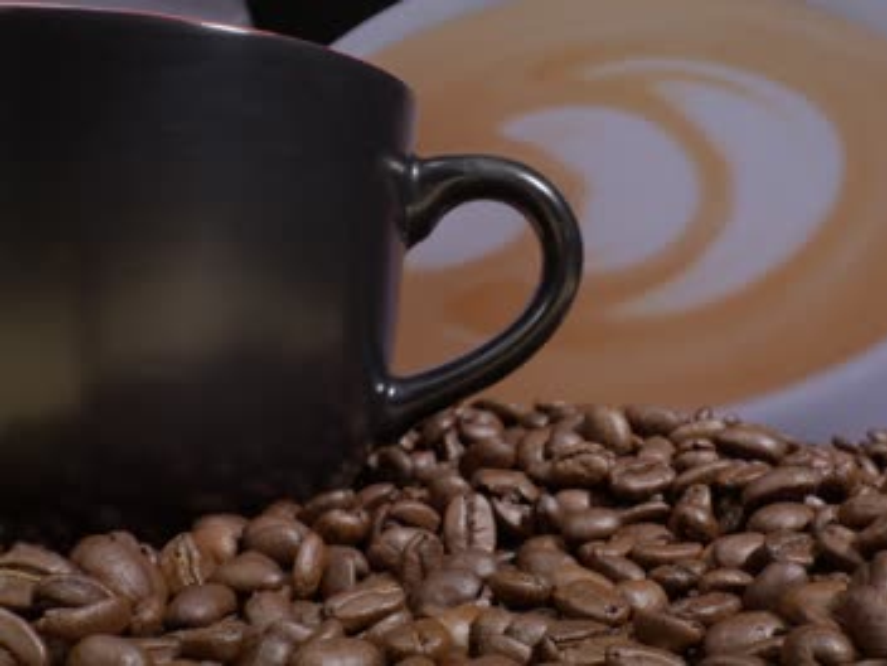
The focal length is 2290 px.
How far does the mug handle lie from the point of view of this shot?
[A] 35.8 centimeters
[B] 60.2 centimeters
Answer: A
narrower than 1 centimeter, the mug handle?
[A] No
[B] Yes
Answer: A
